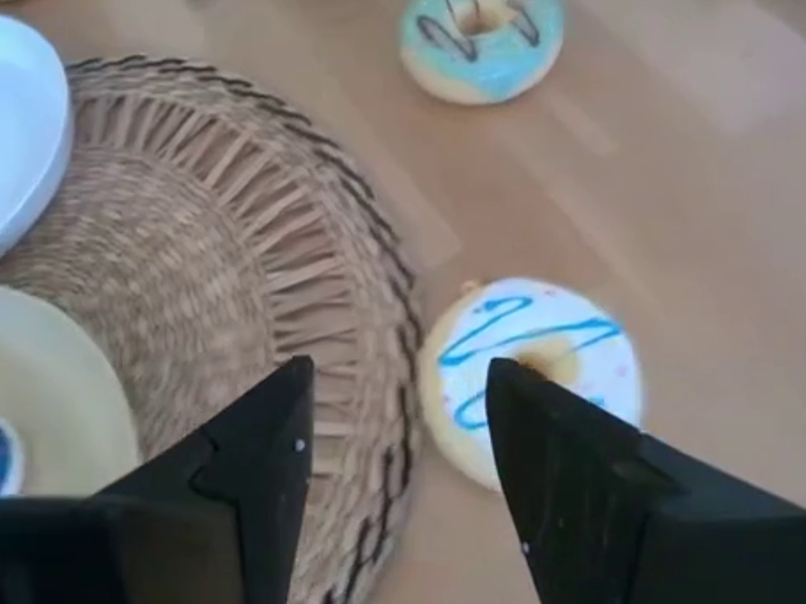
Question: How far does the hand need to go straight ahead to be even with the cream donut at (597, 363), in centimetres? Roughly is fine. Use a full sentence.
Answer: In the pointing direction, the distance still to close between the jaws and the cream donut at (597, 363) is 9 centimetres.

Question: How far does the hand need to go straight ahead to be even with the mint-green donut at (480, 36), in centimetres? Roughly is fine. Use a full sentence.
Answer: In the pointing direction, the distance still to close between the jaws and the mint-green donut at (480, 36) is 21 centimetres.

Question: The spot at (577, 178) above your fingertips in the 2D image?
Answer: Yes.

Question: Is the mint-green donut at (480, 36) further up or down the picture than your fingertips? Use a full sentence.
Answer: The mint-green donut at (480, 36) is further up in the picture.

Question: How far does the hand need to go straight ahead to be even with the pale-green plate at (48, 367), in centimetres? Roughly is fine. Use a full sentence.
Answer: In the pointing direction, the distance still to close between the jaws and the pale-green plate at (48, 367) is 13 centimetres.

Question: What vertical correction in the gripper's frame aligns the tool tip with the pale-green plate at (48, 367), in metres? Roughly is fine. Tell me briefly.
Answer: Shift 0.06 metres down.

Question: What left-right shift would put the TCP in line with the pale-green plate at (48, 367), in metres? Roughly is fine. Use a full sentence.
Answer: The left/right displacement of the pale-green plate at (48, 367) relative to the tool tip is 0.14 metres left.

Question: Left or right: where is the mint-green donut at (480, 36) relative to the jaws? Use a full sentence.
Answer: The mint-green donut at (480, 36) is positioned to the gripper's right.

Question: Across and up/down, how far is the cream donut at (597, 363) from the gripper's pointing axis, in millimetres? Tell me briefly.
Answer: The gripper should go 80 millimetres right and 39 millimetres down.

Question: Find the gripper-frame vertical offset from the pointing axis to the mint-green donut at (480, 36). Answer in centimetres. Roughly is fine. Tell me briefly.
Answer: Shift 8 centimetres up.

